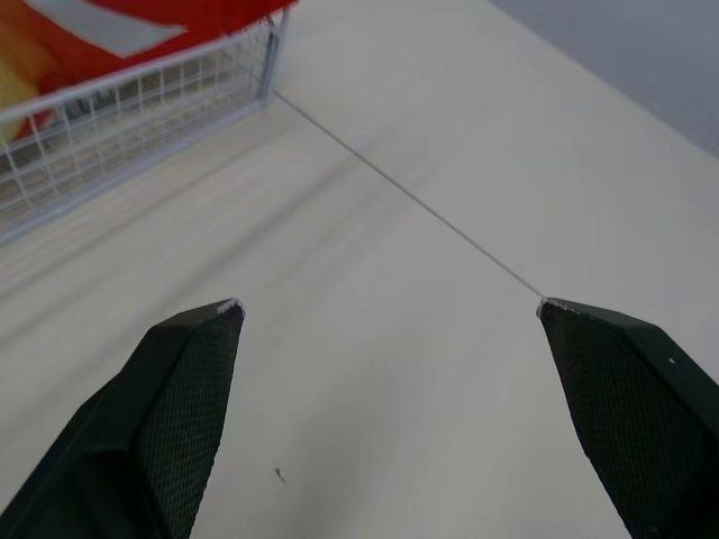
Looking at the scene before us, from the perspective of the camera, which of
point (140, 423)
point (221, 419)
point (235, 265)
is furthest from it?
point (235, 265)

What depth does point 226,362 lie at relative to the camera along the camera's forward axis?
0.296 ft

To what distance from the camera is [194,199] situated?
0.25 meters

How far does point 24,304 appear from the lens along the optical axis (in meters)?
0.19

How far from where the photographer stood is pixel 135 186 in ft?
0.78

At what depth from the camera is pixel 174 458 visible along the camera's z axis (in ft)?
0.21

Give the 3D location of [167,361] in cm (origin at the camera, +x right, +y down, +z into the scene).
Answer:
(-3.0, 1.4, 6.7)

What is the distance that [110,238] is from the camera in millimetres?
220

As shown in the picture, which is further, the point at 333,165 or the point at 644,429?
the point at 333,165

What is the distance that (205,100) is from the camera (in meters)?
0.28

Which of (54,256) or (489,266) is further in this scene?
(489,266)

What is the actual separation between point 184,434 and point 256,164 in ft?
0.76

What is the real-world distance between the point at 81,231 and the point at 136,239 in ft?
0.08

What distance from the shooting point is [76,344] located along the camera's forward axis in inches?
7.50

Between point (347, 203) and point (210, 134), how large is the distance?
97 mm

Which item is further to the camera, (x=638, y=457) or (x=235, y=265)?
(x=235, y=265)

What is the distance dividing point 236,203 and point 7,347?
0.13 metres

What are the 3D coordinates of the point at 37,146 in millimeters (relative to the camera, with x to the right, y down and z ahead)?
(-166, -64, 222)

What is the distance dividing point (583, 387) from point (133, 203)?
0.23 meters

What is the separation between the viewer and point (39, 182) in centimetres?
21.9

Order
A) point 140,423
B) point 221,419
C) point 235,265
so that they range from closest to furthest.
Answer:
point 140,423
point 221,419
point 235,265

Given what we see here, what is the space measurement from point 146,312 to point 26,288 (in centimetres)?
5.2

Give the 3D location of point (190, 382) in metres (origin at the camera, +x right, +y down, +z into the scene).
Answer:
(-0.028, 0.018, 0.071)
